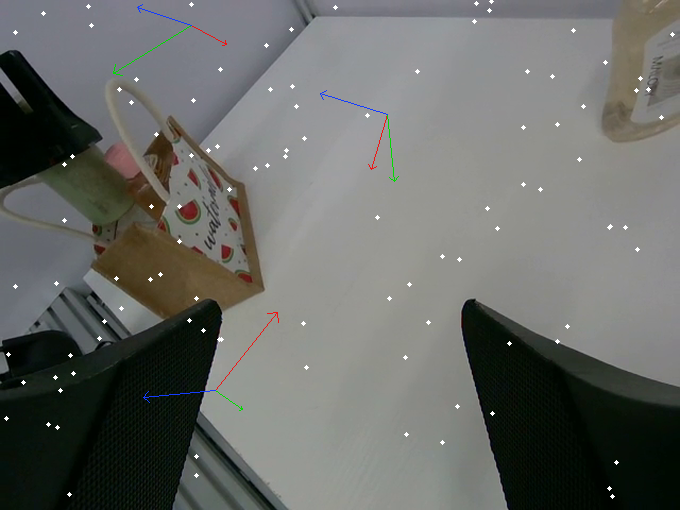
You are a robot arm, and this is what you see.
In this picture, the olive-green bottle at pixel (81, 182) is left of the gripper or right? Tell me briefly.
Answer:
From what I can see, left.
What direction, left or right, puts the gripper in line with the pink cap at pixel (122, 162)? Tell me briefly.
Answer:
Left, that's it.
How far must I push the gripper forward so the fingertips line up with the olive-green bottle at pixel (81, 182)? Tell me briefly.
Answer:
250 millimetres forward.
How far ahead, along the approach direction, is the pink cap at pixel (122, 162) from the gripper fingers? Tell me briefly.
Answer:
About 294 millimetres.
